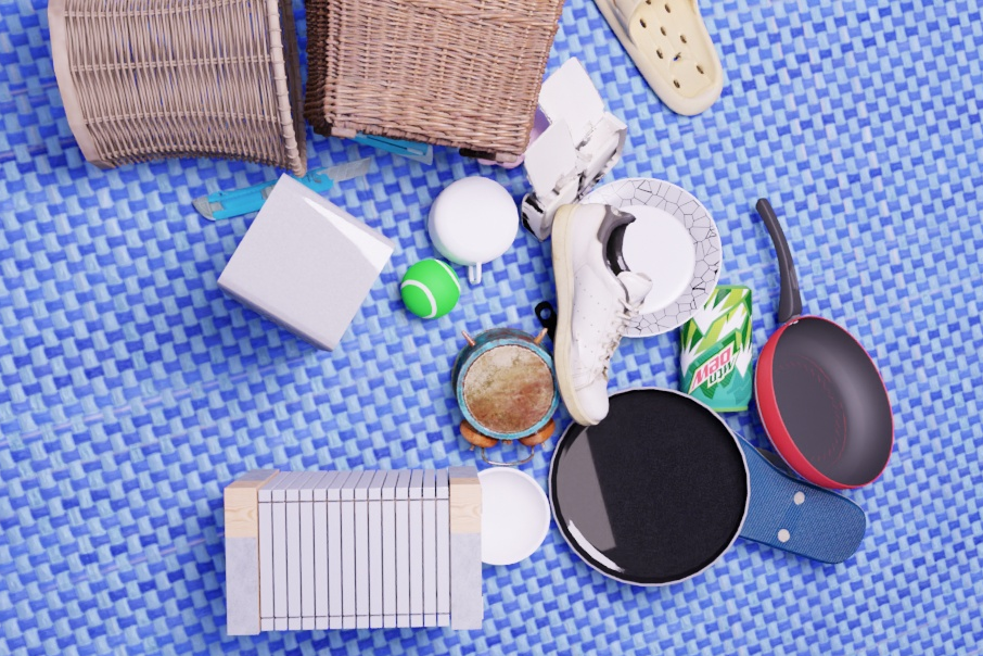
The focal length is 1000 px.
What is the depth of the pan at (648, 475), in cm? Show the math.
Edges: (549, 486), (748, 486)
True size across the view ≈ 22.9 cm
Apparent size = 748 - 549 = 199 px
Distance from the camera = focal length · true size / apparent size = 1000 · 22.9 / 199 = 115.1 cm
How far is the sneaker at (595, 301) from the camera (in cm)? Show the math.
Edges: (592, 203), (598, 424)
True size across the view ≈ 23.8 cm
Apparent size = √((598 - 592)² + (424 - 203)²) = 221 px
Distance from the camera = focal length · true size / apparent size = 1000 · 23.8 / 221 = 107.7 cm
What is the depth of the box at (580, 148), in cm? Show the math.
Edges: (620, 120), (524, 223)
True size across the view ≈ 15.1 cm
Apparent size = √((620 - 524)² + (223 - 120)²) = 141 px
Distance from the camera = focal length · true size / apparent size = 1000 · 15.1 / 141 = 107.1 cm
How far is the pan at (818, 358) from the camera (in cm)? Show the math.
Edges: (756, 204), (886, 466)
True size across the view ≈ 34.6 cm
Apparent size = √((886 - 756)² + (466 - 204)²) = 292 px
Distance from the camera = focal length · true size / apparent size = 1000 · 34.6 / 292 = 118.5 cm
